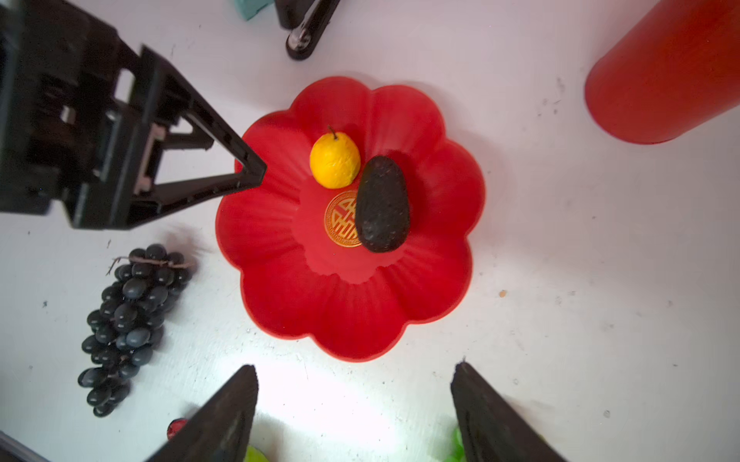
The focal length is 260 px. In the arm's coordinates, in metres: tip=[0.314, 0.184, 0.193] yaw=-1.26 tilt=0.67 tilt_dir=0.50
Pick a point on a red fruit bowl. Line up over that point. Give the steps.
Red fruit bowl: pixel (340, 294)
Where the gripper would land: (377, 320)
Error right in the image ≈ -0.039 m
Error up in the image ≈ 0.022 m
Image right, in the arm's axes = (cos(yaw), sin(yaw)) = (cos(-1.26), sin(-1.26)) = (0.306, -0.952)
Image up, in the arm's axes = (-sin(yaw), cos(yaw)) = (0.952, 0.306)
Move = error right × image right + error up × image up = -0.039 × (0.306, -0.952) + 0.022 × (0.952, 0.306) = (0.009, 0.044) m
Goal = tip + move = (0.314, 0.184) + (0.009, 0.044) = (0.323, 0.228) m
Distance to move = √(0.009² + 0.044²) = 0.045 m
Lined up to begin with (within 0.02 m)? 0.045 ≥ 0.02, so no
